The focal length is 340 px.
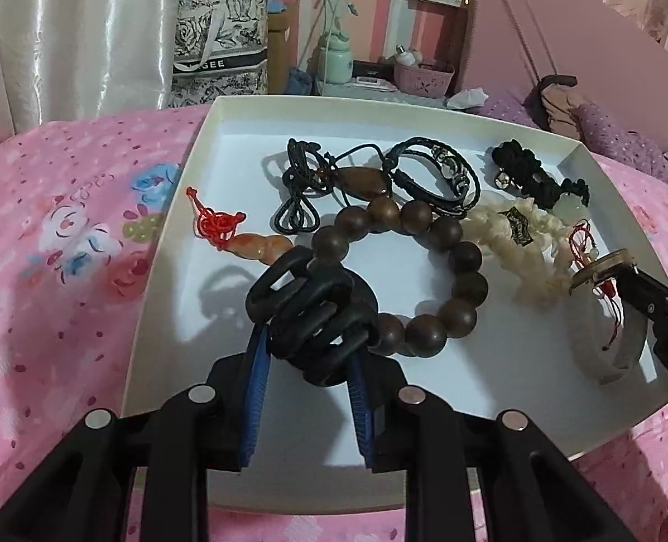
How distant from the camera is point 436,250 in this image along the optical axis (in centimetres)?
19.2

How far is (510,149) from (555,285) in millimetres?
131

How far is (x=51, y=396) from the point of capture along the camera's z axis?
4.32 inches

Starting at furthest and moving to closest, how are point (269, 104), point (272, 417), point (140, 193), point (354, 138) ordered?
point (354, 138)
point (269, 104)
point (140, 193)
point (272, 417)

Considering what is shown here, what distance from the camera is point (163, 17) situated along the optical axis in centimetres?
39.2

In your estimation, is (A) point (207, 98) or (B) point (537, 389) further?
(A) point (207, 98)

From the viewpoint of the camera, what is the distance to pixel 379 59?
1017mm

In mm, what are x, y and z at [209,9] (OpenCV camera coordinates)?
(-240, -524, 512)

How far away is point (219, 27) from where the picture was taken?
0.539 metres

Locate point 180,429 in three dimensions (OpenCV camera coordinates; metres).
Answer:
(-0.032, 0.035, 0.064)

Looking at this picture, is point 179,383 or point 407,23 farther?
point 407,23

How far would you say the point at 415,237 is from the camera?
0.200 m

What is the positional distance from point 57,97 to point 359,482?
21.48 inches

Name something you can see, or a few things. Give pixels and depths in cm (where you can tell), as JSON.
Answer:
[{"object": "white tray", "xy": [171, 248], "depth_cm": 14.6}, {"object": "red knot pendant", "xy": [238, 237], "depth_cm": 17.8}, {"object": "black chain-link bracelet", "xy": [305, 309]}, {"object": "brown wooden bead bracelet", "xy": [461, 276]}]

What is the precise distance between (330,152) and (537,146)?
0.196 meters

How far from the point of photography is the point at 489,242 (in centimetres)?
18.8

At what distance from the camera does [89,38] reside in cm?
31.6

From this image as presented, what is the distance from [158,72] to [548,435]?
0.654 m
